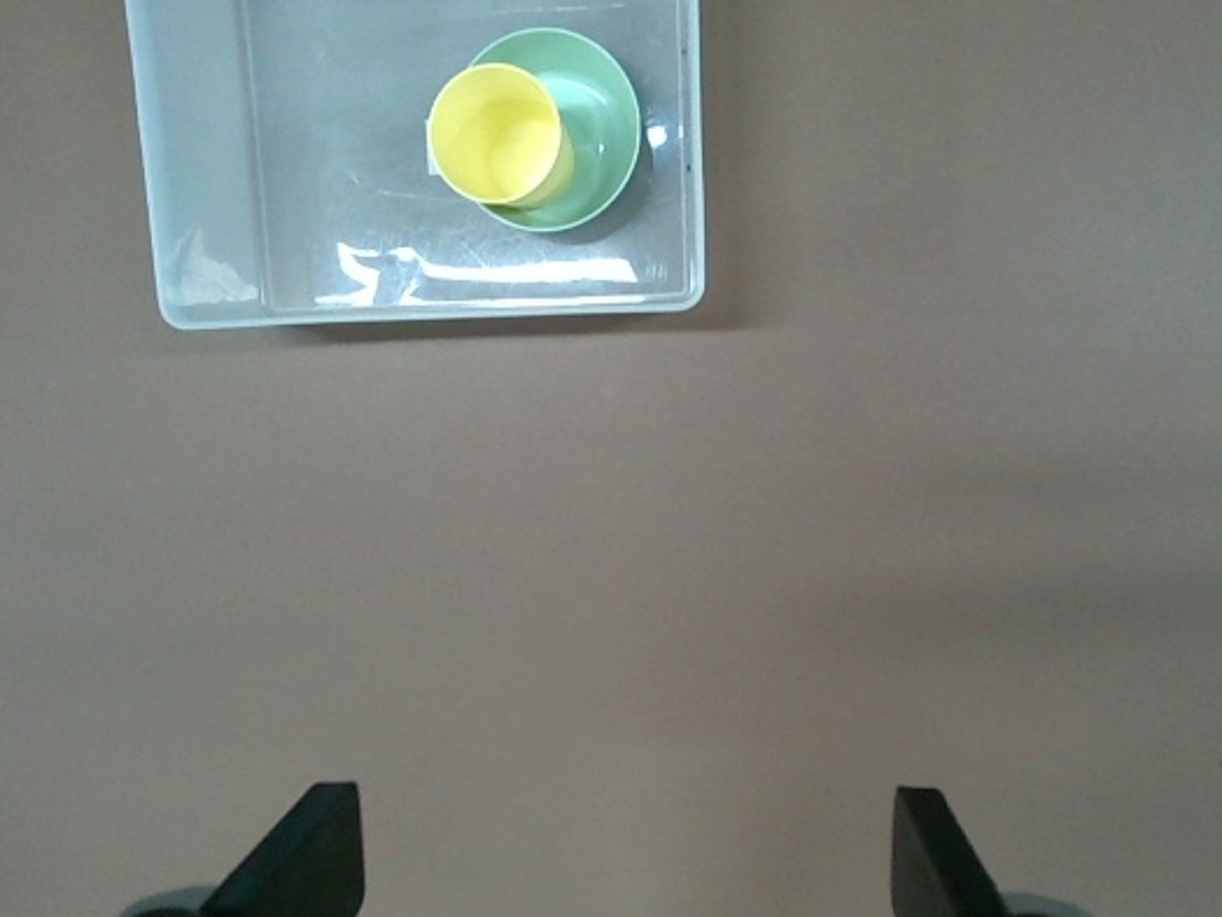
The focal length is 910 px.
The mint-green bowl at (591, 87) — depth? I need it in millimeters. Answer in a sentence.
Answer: The mint-green bowl at (591, 87) lies at roughly 565 mm from the camera.
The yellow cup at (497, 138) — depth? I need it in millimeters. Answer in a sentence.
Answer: The yellow cup at (497, 138) lies at roughly 515 mm from the camera.
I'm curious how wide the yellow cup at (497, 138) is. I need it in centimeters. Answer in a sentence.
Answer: The estimated width of the yellow cup at (497, 138) is 7.6 cm.
